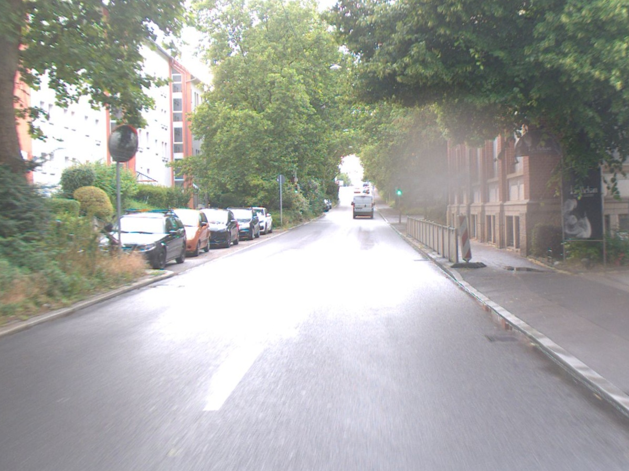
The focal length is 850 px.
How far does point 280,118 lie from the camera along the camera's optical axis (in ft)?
176

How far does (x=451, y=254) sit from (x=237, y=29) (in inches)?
1428

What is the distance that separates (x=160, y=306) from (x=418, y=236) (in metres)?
23.7

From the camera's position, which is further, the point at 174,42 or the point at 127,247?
the point at 174,42

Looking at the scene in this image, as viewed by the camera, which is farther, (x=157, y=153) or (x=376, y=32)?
(x=157, y=153)

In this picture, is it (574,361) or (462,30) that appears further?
(462,30)

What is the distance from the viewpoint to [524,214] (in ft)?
75.9

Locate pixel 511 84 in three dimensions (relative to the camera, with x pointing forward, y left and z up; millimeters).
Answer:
(17225, -4072, 2996)

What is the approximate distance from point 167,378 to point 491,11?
10.8 m

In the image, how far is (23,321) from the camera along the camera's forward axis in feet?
38.9

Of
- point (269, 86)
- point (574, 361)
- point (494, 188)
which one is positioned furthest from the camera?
point (269, 86)

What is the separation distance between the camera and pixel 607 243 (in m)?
18.2

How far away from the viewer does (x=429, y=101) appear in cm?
2061

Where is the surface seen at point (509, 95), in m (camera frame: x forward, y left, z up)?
(16.78, -3.93, 2.70)

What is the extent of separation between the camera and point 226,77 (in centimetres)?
5645

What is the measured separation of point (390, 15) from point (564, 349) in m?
11.4

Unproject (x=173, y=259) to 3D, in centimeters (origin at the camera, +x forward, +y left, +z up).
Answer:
(2467, 400, -64)

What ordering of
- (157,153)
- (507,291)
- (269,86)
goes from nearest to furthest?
(507,291) → (269,86) → (157,153)

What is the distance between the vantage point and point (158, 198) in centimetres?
5273

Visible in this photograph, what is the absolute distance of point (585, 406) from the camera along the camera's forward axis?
670 cm

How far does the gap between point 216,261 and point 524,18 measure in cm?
1168

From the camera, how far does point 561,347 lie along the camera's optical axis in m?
9.02

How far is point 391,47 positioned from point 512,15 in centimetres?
268
